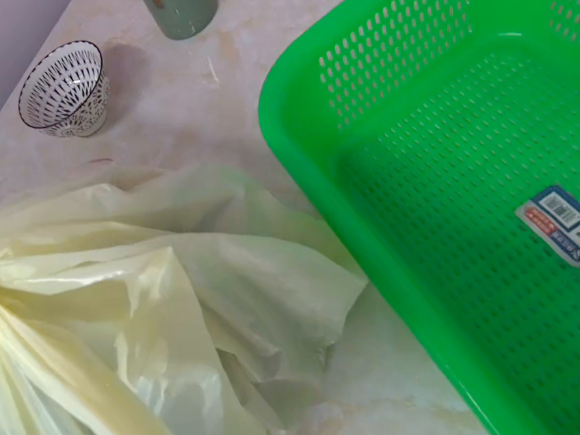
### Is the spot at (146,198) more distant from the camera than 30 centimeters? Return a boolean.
False

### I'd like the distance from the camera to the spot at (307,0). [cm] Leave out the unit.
54.2

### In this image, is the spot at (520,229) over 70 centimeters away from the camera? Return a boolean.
False

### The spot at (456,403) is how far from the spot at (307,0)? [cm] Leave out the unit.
41.6

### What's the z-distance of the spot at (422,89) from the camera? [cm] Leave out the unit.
43.7

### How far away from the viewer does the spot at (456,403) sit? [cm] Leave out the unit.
31.8

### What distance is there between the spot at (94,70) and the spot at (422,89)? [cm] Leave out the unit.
36.9

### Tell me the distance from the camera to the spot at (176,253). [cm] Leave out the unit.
17.6

